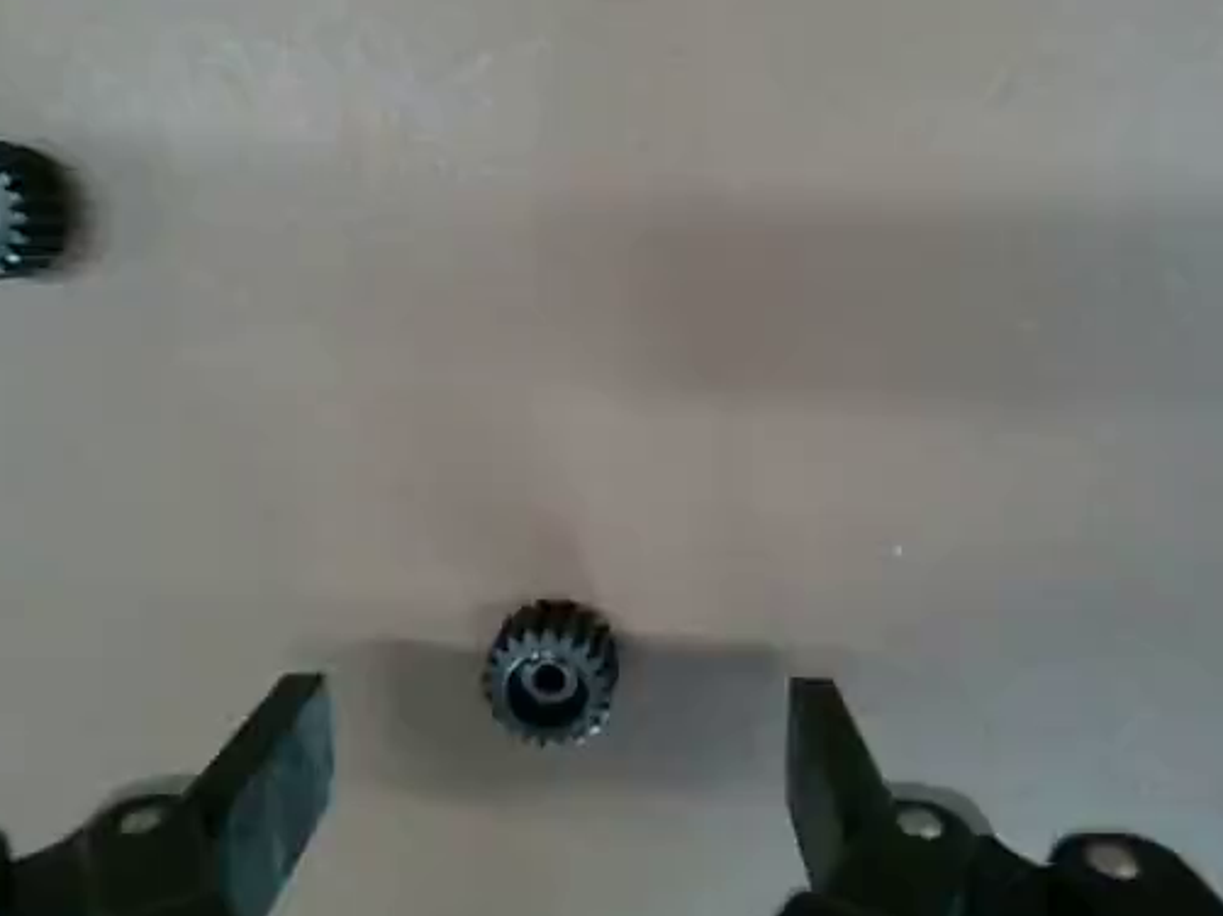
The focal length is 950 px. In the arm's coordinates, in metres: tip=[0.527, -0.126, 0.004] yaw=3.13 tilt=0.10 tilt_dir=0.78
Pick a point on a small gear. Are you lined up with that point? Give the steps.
Small gear: at (551, 666)
Where the gripper would land: (563, 704)
Error right in the image ≈ -0.001 m
Error up in the image ≈ 0.007 m
Image right, in the arm's axes = (cos(yaw), sin(yaw)) = (cos(3.13), sin(3.13)) = (-1.000, 0.012)
Image up, in the arm's axes = (-sin(yaw), cos(yaw)) = (-0.012, -1.000)
Move = error right · image right + error up · image up = -0.001 · (-1.000, 0.012) + 0.007 · (-0.012, -1.000) = (0.001, -0.007) m
New position = tip + move = (0.527, -0.126) + (0.001, -0.007) = (0.528, -0.133) m
Distance to move = √(0.001² + (-0.007)²) = 0.007 m
Lined up (within 0.02 m)? 0.007 < 0.02, so yes
